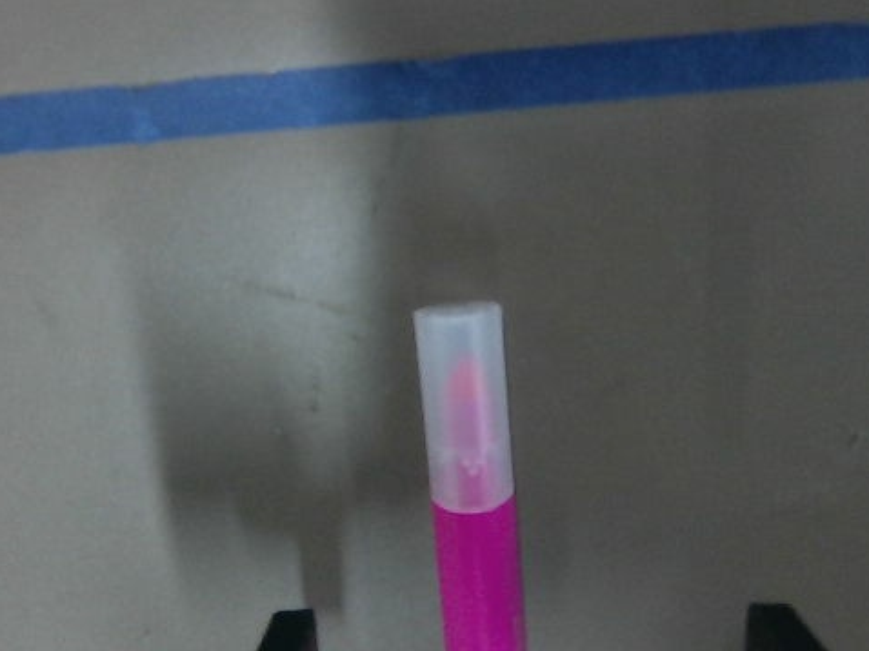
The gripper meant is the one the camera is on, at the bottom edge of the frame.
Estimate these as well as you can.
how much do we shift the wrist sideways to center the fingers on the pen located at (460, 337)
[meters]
0.013 to the left
